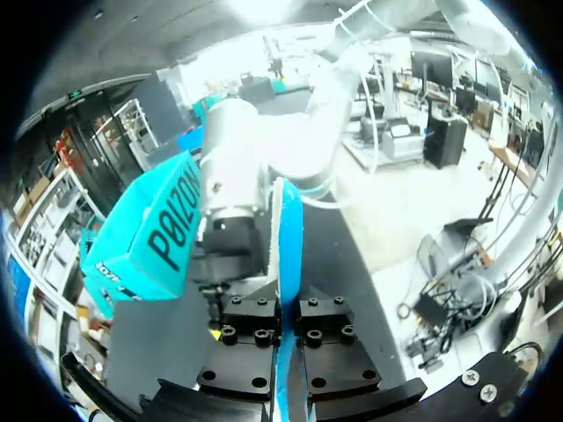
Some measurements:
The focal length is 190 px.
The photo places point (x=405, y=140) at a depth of 57 in.
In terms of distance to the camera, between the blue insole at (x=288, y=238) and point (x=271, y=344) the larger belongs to the blue insole at (x=288, y=238).
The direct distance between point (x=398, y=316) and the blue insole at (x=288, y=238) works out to 38 in.
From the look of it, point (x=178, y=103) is 57 in from the camera.
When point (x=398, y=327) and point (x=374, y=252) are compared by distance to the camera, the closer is point (x=398, y=327).
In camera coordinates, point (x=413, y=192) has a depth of 54 in.
